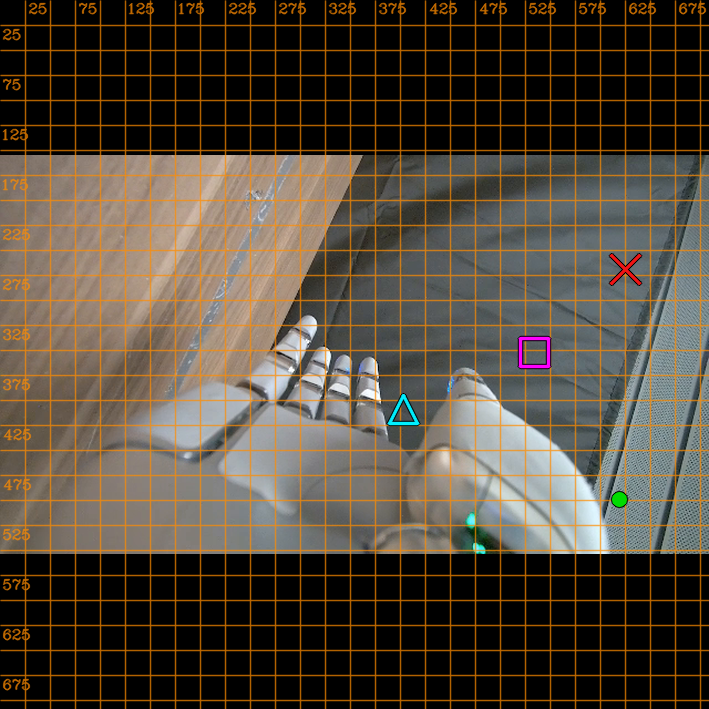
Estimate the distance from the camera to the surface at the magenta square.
about 60.9 centimeters
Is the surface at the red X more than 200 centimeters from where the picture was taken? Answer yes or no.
no
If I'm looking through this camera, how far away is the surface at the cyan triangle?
about 55.8 centimeters
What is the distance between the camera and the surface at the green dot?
about 61.6 centimeters
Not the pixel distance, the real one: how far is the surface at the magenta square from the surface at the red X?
about 34.5 centimeters
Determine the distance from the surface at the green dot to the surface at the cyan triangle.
about 59.6 centimeters
